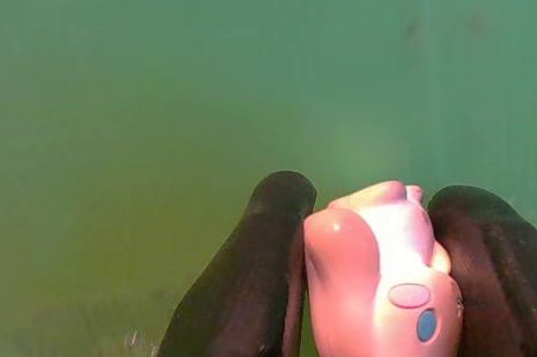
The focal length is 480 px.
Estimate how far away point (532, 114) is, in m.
0.108
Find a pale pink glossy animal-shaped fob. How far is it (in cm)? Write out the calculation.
Location: (385, 296)
Edge pixels: (310, 306), (459, 291)
Span in pixels = √((459 − 310)² + (306 − 291)²) = 150 px
Actual span ≈ 2.4 cm
Depth = focal length × actual span / span in pixels = 480 × 2.4 / 150 = 7.7 cm
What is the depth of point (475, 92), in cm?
10.6
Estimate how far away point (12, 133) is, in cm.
10.5
